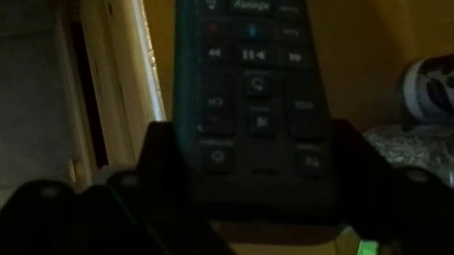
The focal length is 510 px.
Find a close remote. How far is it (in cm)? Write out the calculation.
Pixel: (249, 94)
Edge pixels: (176, 34), (307, 22)
Span in the image = sqrt((307 - 176)^2 + (34 - 22)^2) = 132 px
Real span ≈ 4.4 cm
Depth = focal length * real span / span in the image = 510 * 4.4 / 132 = 17.0 cm
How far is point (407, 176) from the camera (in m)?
0.12
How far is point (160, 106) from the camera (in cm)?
27.5
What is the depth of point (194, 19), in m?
0.17
